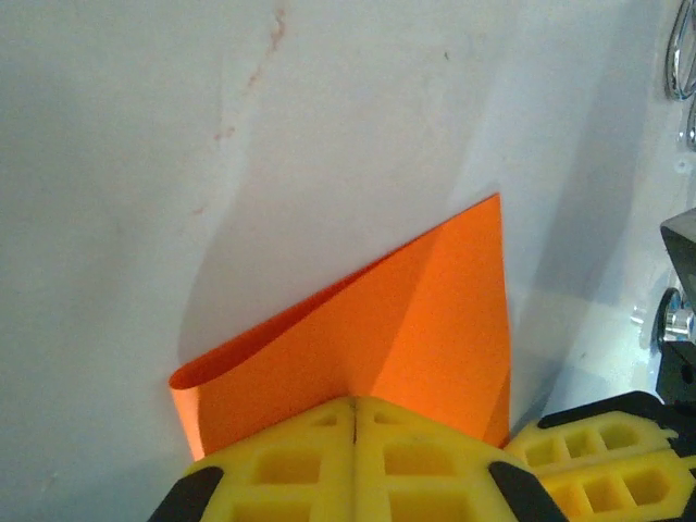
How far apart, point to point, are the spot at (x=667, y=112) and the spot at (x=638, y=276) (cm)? 8.6
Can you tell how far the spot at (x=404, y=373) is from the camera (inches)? 4.1
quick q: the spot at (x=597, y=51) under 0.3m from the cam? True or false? True
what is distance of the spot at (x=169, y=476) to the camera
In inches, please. 2.7
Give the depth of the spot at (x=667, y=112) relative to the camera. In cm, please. 21.3
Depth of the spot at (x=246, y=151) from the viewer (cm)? 6.8
